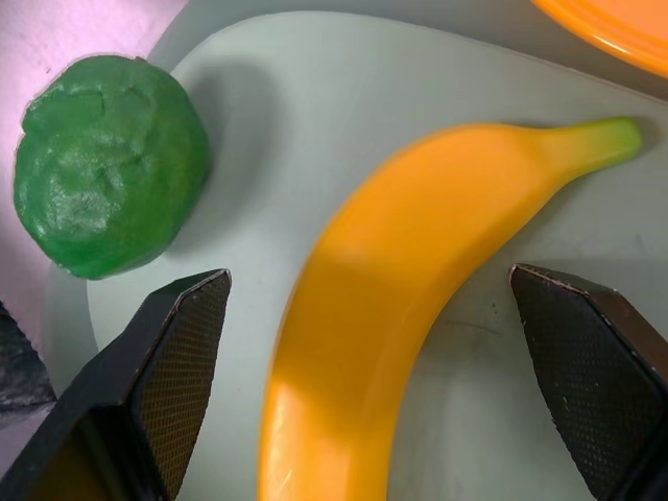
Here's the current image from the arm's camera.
is pixel 515,247 closer than 19 centimetres to the camera
(yes/no)
Yes.
Pixel 243,225 and pixel 475,326: which is further from the camera?
Pixel 243,225.
If I'm looking through this camera, how far away is pixel 505,378? Say it as you would aloud.
Ten centimetres.
How far from pixel 352,295 is pixel 515,247? Say it as you would aloud.
Four centimetres.
